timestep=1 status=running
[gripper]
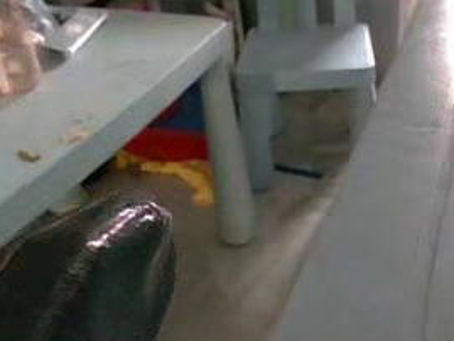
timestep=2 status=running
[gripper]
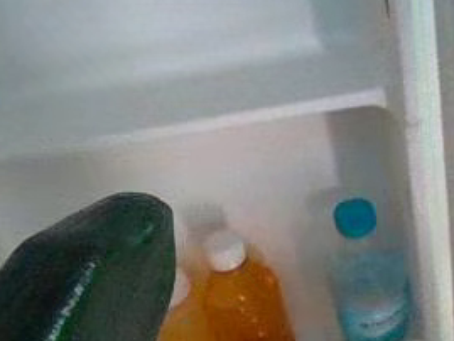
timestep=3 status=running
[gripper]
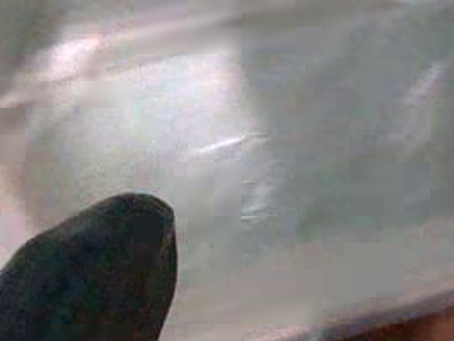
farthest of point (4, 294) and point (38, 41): point (38, 41)
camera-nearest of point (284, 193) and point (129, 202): point (129, 202)
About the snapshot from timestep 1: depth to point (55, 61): 111 cm
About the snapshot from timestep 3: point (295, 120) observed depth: 58 cm
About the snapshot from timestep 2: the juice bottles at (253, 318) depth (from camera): 55 cm
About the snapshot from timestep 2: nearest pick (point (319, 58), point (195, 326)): point (319, 58)
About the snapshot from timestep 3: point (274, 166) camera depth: 61 cm
